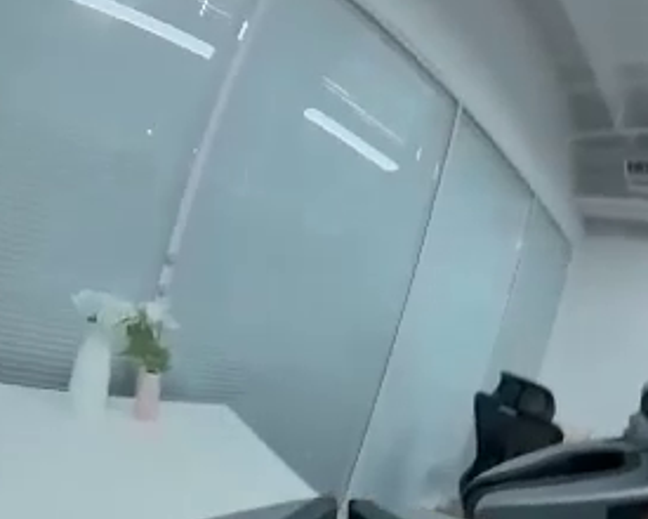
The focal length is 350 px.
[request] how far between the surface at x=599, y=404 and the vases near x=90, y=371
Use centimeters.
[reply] around 330.7 cm
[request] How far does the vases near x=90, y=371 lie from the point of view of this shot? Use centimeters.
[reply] around 70.3 cm
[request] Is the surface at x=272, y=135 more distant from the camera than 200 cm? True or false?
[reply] false
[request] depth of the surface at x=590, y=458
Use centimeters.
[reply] around 14.2 cm
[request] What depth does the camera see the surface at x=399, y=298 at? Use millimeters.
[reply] around 1537 mm
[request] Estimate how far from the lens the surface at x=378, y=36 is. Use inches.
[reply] around 53.7 in
